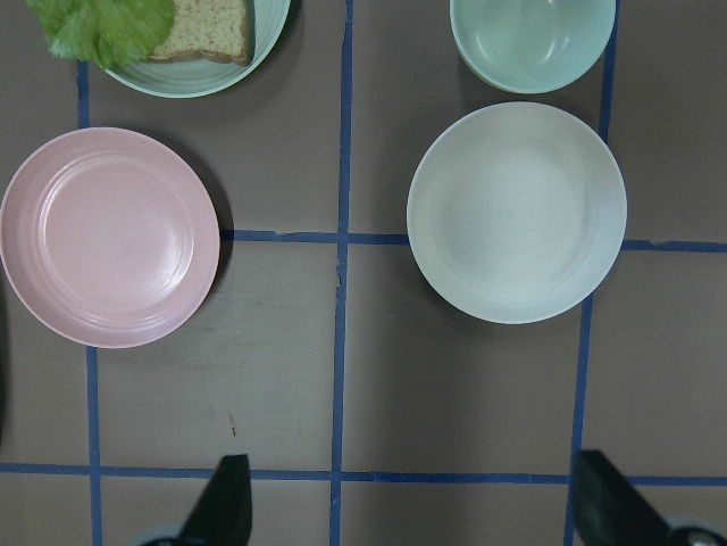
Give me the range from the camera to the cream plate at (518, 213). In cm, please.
About 49.9 cm
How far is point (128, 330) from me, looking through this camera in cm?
About 50.0 cm
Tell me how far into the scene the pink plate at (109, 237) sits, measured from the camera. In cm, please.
About 50.0 cm
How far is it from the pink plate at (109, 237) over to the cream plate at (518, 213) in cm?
About 38.8 cm
